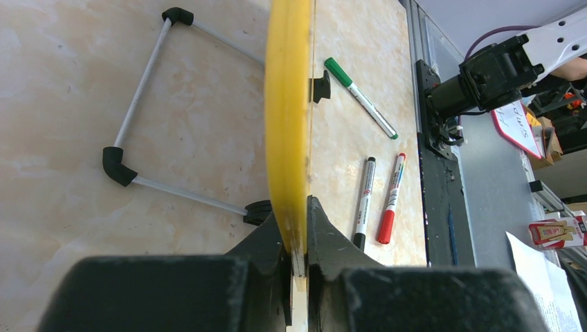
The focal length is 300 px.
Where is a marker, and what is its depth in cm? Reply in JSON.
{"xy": [331, 63], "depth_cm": 36.6}
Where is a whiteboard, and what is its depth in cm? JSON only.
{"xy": [512, 124], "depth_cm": 76.8}
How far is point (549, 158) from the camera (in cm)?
211.4
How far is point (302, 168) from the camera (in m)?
0.071
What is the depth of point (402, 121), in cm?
45.2
